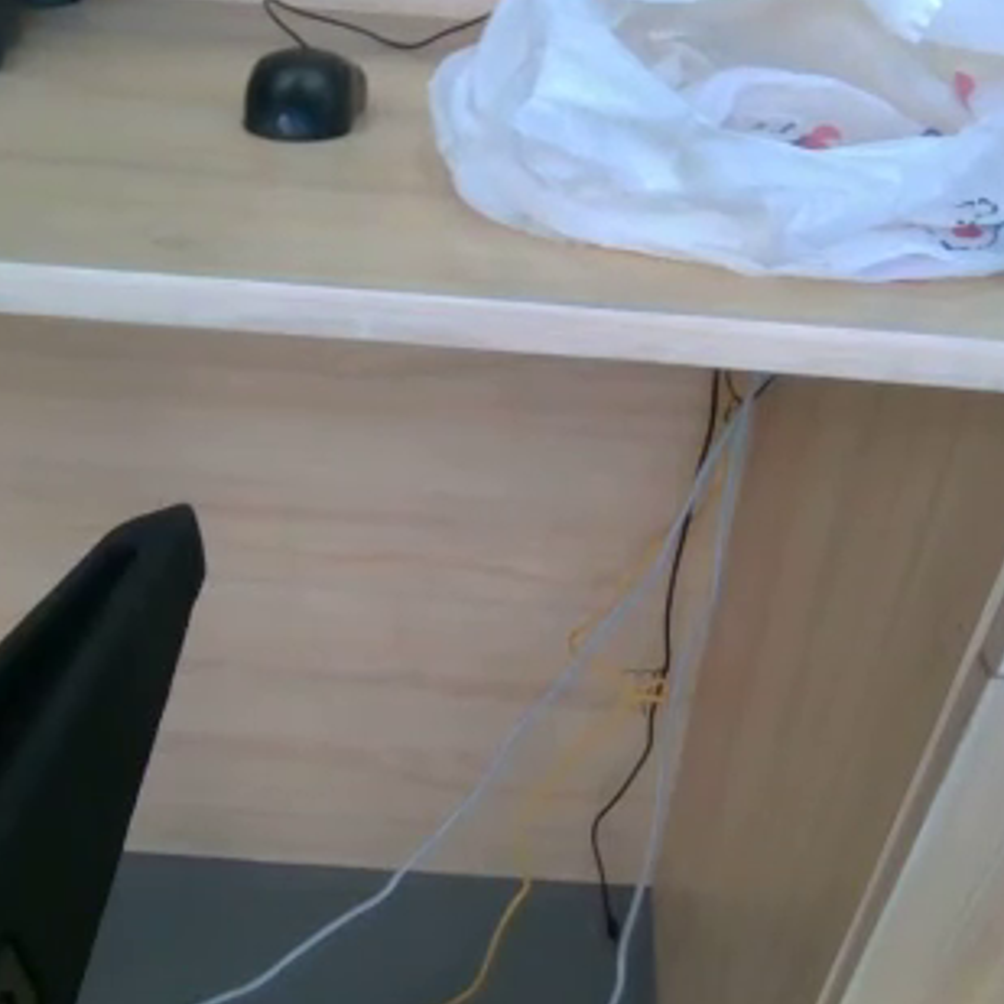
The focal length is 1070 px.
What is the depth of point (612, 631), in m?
1.081
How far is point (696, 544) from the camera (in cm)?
98.9
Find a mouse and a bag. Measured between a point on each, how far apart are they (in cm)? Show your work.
Mouse: at (303, 95), depth ≈ 51.9 cm
Bag: at (768, 157), depth ≈ 35.8 cm
Difference across the image ≈ 21.3 cm
Depth difference = 51.9 − 35.8 = 16.1 cm
Straight-line distance = √(difference across the image² + depth difference²) = √(21.3² + 16.1²) = 26.7 cm
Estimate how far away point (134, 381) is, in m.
0.948
